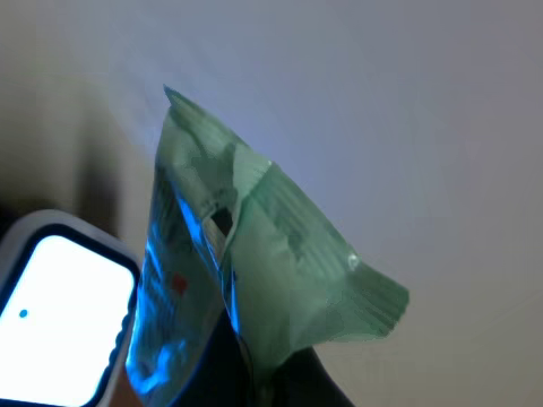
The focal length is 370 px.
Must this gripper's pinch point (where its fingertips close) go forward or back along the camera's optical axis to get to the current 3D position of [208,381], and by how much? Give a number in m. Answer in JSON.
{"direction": "back", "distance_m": 0.035}

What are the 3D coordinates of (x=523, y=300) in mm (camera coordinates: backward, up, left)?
(-317, -81, -210)

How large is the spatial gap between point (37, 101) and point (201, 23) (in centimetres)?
10.3

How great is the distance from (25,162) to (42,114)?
0.131ft

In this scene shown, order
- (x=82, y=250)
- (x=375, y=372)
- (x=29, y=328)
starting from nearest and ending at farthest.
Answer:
(x=29, y=328), (x=82, y=250), (x=375, y=372)

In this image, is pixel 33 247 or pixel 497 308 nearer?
pixel 33 247

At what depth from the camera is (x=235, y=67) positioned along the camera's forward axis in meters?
0.185

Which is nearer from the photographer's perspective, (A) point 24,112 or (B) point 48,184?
(A) point 24,112

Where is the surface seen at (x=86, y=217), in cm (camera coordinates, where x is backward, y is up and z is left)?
(-24.8, -1.0, 12.9)

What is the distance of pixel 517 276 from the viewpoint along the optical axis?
0.973 feet

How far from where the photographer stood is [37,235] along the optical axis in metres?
0.171

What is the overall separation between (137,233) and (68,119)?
0.093 metres

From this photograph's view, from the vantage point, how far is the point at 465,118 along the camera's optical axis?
20.5cm

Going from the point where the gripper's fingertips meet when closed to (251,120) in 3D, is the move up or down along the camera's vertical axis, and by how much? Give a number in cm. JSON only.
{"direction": "up", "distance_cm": 8.1}

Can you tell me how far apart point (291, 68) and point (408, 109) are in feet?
0.223

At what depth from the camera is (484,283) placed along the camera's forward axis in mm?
302

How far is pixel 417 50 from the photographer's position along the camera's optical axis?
0.181 meters

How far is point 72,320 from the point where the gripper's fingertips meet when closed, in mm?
133

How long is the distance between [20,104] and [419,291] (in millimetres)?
312

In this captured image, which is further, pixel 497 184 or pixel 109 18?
pixel 497 184

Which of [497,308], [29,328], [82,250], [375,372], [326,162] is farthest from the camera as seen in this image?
[375,372]

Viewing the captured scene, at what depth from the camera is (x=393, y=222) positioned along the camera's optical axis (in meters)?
0.257

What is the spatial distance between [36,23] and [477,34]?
0.210 metres

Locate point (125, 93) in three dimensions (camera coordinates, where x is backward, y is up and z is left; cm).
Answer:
(-19.2, 5.9, 7.9)

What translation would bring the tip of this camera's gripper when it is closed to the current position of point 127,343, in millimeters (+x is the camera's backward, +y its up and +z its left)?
(-115, -47, 78)

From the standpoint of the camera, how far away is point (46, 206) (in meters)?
0.242

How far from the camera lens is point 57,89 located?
19.0 centimetres
